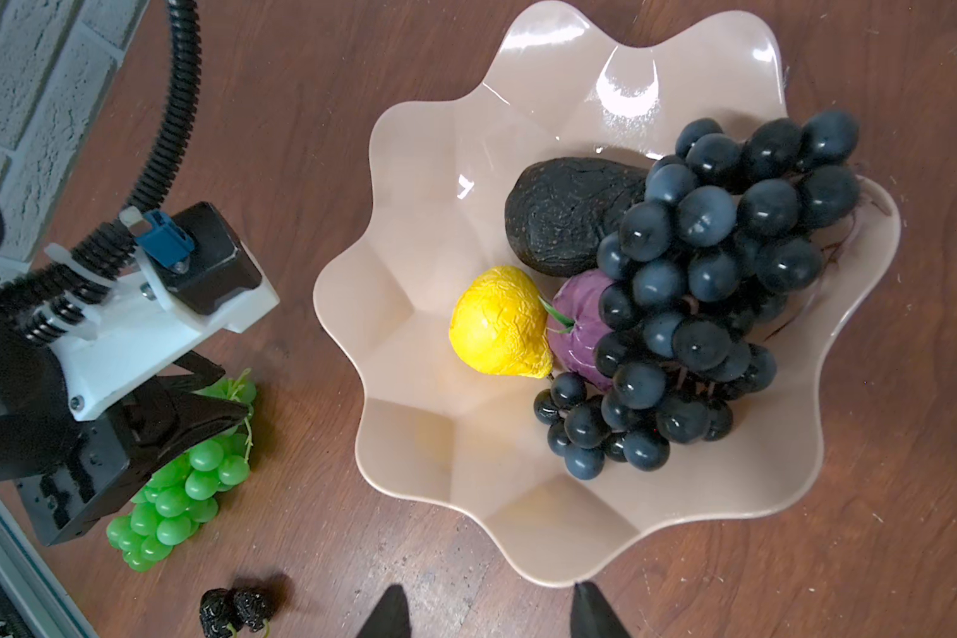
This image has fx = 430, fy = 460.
After turning this image 90 degrees to the right, is the dark grapes at (706,258) in the top or bottom half?
bottom
Tracing a straight line with your finger from the lemon at (499,325) toward the dark grapes at (706,258), do you move right or left?
right
